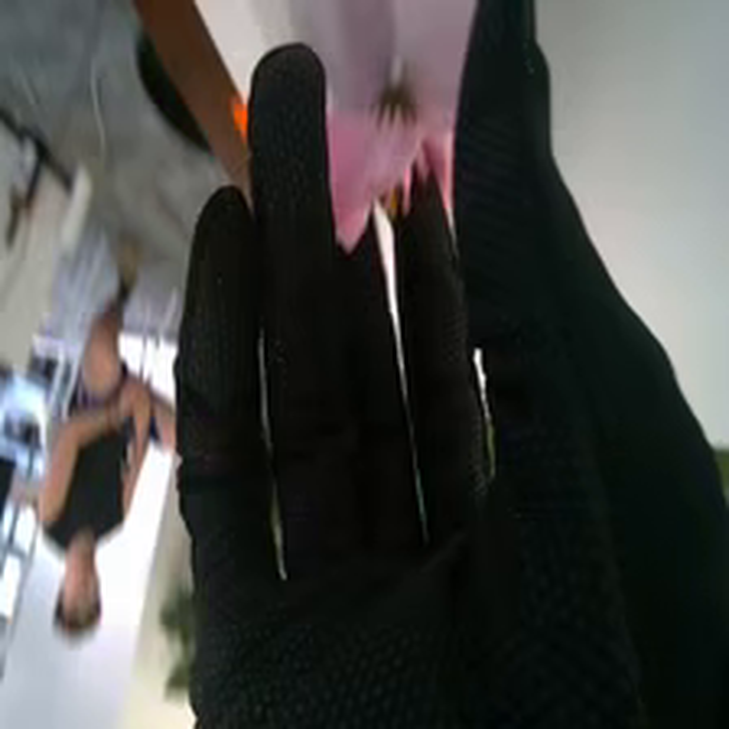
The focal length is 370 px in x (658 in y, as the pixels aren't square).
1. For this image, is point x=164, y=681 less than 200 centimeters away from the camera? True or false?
False.
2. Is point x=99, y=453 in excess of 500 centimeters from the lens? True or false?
False.
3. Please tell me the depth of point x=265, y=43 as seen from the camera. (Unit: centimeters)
13.5 centimeters.
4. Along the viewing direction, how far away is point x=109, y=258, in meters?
2.147 meters.
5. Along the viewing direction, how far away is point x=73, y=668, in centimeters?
241.4 centimeters.
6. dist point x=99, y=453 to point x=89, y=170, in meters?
0.959 meters.
